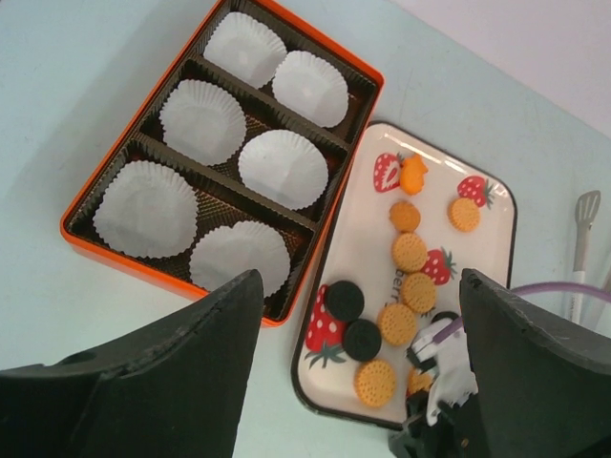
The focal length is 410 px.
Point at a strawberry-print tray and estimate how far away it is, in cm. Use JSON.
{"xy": [355, 260], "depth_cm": 47.7}
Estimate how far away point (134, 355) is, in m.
0.074
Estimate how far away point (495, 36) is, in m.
0.627
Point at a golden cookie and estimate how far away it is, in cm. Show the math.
Pixel: (375, 377)
Edge pixels: (375, 359), (375, 406)
Apparent size = 406 - 359 = 47 px
Physical size ~ 4.9 cm
Distance = focal length * physical size / apparent size = 410 * 4.9 / 47 = 42.7 cm
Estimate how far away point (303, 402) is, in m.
0.411
